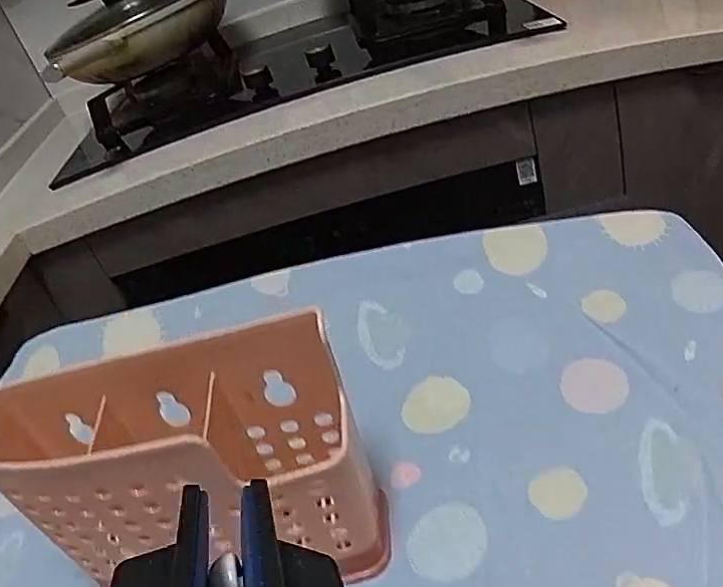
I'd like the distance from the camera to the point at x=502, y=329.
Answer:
0.447 m
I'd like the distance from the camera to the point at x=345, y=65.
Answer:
0.834 m
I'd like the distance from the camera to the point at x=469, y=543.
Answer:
0.322 m
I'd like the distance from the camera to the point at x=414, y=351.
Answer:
0.452 m
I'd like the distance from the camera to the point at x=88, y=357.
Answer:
0.533 m
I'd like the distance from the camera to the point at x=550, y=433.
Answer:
0.366 m
